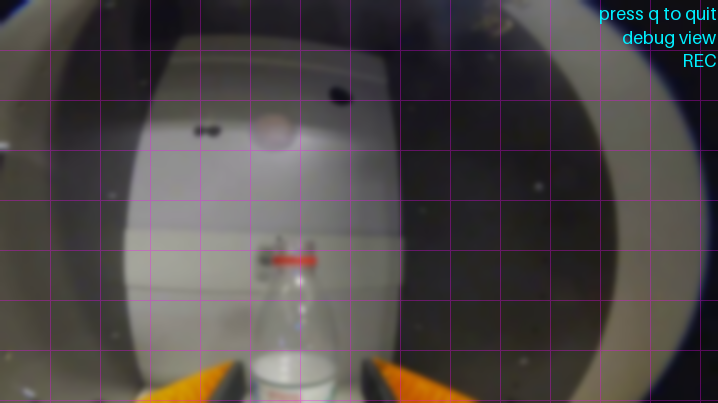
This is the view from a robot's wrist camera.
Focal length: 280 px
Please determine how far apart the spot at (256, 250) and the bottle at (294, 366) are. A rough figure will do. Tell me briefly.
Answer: Straight line: 168mm.
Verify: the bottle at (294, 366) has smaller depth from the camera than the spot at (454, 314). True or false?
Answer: True.
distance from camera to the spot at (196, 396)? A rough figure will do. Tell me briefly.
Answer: The spot at (196, 396) sits about 72mm away.
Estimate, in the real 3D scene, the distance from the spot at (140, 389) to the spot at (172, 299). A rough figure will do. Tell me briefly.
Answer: It's about 156mm.
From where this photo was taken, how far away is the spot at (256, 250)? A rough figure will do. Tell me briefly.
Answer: I'd estimate 272mm.
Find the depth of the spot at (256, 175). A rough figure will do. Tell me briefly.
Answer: Somewhere near 295mm.
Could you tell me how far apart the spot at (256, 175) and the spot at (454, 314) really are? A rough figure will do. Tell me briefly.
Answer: Around 285mm, point to point.
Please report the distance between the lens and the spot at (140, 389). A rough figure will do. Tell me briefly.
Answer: Estimated at 163mm.
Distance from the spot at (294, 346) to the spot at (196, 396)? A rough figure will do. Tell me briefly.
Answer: It's about 74mm.
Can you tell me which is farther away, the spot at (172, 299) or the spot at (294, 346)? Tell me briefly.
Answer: I think the spot at (172, 299).
